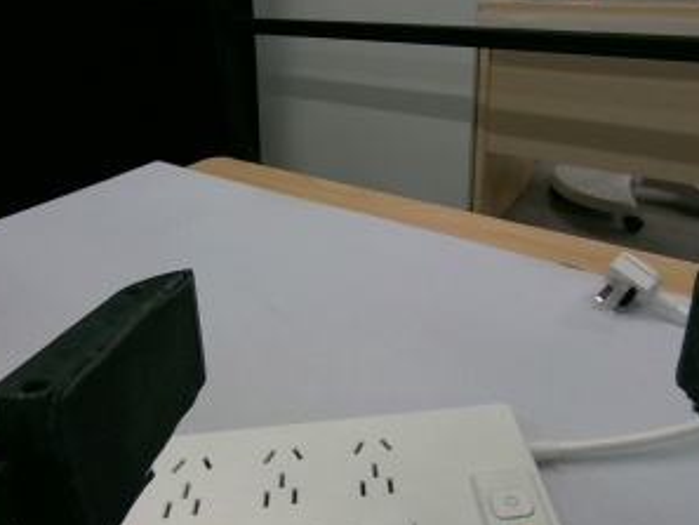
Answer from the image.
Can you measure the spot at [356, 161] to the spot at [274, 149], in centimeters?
36.5 cm
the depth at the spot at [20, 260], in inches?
Maybe 19.5 in.
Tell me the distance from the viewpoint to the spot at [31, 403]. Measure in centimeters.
The spot at [31, 403] sits about 6.1 cm away.
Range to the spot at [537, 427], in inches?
The depth is 11.1 in.
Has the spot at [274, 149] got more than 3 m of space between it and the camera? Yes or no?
no
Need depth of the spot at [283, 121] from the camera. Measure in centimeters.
Estimated at 186.7 cm.
